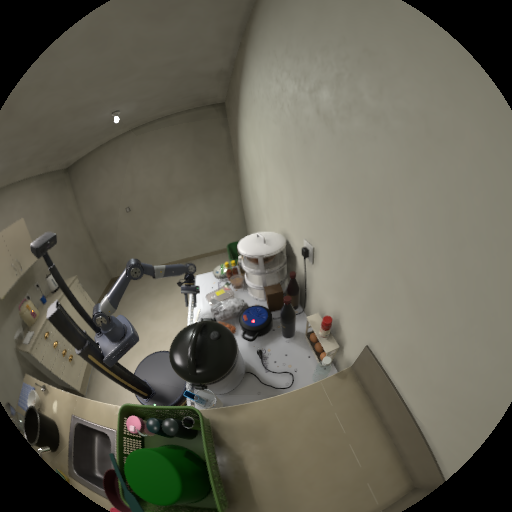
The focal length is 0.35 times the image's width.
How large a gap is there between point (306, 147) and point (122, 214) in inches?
120.43

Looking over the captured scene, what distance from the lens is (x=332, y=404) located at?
407 millimetres

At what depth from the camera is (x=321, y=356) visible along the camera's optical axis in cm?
67.6

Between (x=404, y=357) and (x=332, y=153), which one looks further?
(x=332, y=153)

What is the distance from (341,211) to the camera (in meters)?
0.45

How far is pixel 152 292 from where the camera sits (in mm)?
2433

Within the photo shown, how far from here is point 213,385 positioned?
0.52 metres

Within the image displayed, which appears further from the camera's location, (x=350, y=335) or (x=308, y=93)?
(x=350, y=335)

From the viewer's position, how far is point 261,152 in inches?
40.37

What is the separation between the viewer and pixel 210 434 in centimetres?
34.4

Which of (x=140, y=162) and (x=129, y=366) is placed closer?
(x=129, y=366)

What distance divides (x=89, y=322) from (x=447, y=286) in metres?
1.50

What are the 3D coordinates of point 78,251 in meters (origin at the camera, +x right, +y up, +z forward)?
(-3.039, 0.077, 1.953)

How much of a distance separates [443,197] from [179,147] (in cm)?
285.7

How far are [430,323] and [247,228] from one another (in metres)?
2.84

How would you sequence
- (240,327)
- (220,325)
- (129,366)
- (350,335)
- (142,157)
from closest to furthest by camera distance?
1. (350,335)
2. (220,325)
3. (240,327)
4. (129,366)
5. (142,157)

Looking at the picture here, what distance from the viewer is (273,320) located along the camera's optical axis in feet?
3.10

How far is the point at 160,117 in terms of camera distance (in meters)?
1.78

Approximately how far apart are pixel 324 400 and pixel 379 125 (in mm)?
768

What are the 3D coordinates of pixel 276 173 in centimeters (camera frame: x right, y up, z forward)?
(11.0, 44.4, 88.1)

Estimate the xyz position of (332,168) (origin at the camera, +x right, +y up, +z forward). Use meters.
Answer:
(0.214, 0.245, 0.424)

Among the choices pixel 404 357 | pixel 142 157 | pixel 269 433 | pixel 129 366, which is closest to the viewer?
pixel 404 357

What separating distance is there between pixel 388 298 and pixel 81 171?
389.3 centimetres
